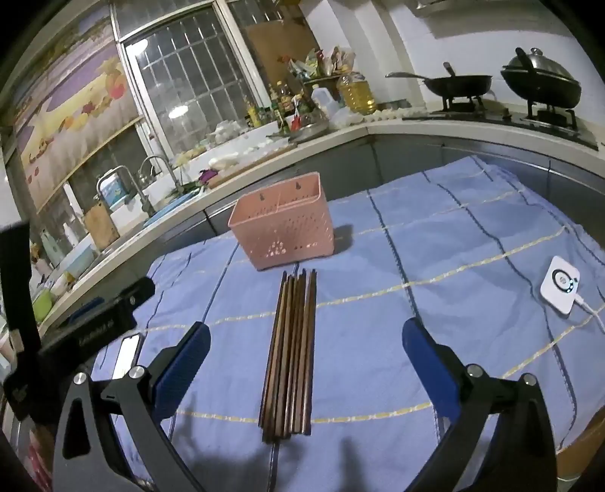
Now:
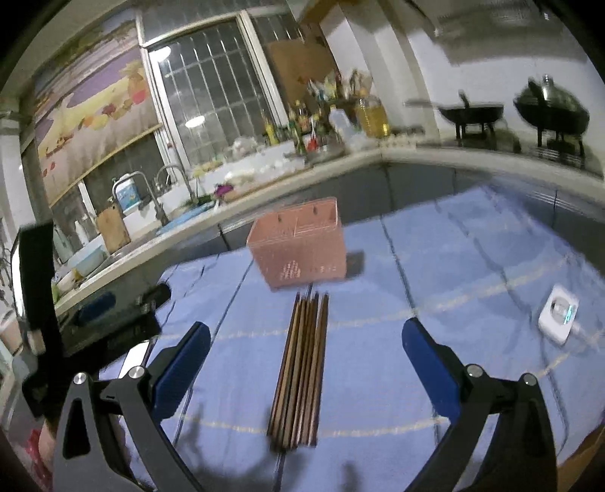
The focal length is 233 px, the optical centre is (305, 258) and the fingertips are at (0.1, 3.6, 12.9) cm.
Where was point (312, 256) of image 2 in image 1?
[298, 234]
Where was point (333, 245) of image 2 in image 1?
[319, 221]
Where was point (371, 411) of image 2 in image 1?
[366, 394]
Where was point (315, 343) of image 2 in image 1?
[304, 325]
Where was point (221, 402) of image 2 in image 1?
[211, 391]
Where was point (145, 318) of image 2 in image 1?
[115, 310]
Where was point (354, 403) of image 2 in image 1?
[348, 385]
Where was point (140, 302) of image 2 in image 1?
[117, 295]
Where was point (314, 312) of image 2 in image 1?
[302, 292]
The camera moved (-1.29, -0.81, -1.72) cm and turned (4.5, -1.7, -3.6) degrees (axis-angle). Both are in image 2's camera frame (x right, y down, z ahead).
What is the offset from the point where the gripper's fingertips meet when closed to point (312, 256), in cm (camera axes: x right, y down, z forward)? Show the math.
Same point in image 1: (298, 234)
Lens distortion: small
Without the rotation = (298, 234) rotated by (-4.5, 1.7, 3.6) degrees = (306, 252)
Shift in x = 306 - 312 = -6 px, too small to triangulate
Depth: about 39.2 cm
Right of the camera = (x - centre x) * depth / focal length = (312 - 305) * 39.2 / 233 = 1.2 cm
Down from the camera = (y - centre y) * depth / focal length = (256 - 258) * 39.2 / 233 = -0.3 cm
From the fingertips = (right, down, depth) - fingertips = (1.2, -0.3, 39.2) - (0.1, 3.6, 12.9) = (1.1, -3.9, 26.3) cm
If I closed now, would that point be between the fingertips? no
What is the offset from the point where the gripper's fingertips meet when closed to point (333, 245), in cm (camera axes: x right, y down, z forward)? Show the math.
Same point in image 1: (319, 221)
Lens distortion: small
Without the rotation = (319, 221) rotated by (-4.5, 1.7, 3.6) degrees = (328, 241)
Shift in x = 328 - 333 = -5 px, too small to triangulate
Depth: about 37.6 cm
Right of the camera: about 4.7 cm
Down from the camera: about -2.1 cm
From the fingertips = (right, down, depth) - fingertips = (4.7, -2.1, 37.6) - (0.1, 3.6, 12.9) = (4.6, -5.7, 24.7) cm
If I closed now, would that point be between the fingertips? no
